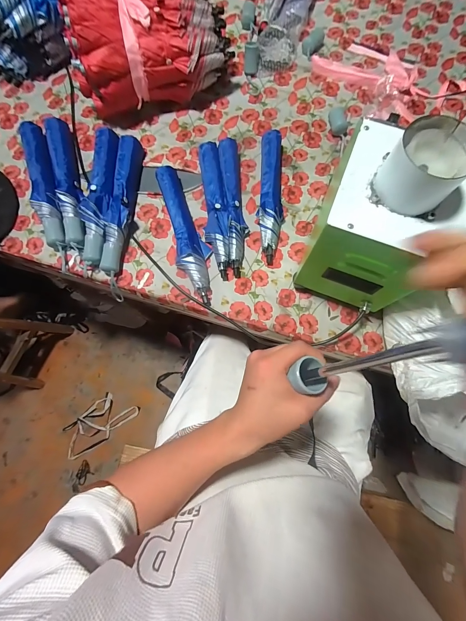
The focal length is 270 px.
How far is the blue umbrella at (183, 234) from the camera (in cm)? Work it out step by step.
Opposite edges: (172, 167), (204, 303)
True size ~ 30.9 cm
Apparent size = sqrt((204 - 172)**2 + (303 - 167)**2) = 140 px
Depth = focal length * true size / apparent size = 270 * 30.9 / 140 = 59.6 cm
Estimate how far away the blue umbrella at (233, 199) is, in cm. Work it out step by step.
Opposite edges: (226, 137), (240, 276)
True size ~ 31.8 cm
Apparent size = sqrt((240 - 226)**2 + (276 - 137)**2) = 140 px
Depth = focal length * true size / apparent size = 270 * 31.8 / 140 = 61.3 cm
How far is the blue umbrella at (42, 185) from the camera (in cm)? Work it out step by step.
Opposite edges: (28, 121), (53, 249)
True size ~ 30.8 cm
Apparent size = sqrt((53 - 28)**2 + (249 - 121)**2) = 130 px
Depth = focal length * true size / apparent size = 270 * 30.8 / 130 = 64.0 cm
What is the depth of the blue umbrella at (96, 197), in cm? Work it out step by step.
Opposite edges: (108, 127), (84, 265)
True size ~ 32.1 cm
Apparent size = sqrt((108 - 84)**2 + (265 - 127)**2) = 140 px
Depth = focal length * true size / apparent size = 270 * 32.1 / 140 = 61.9 cm
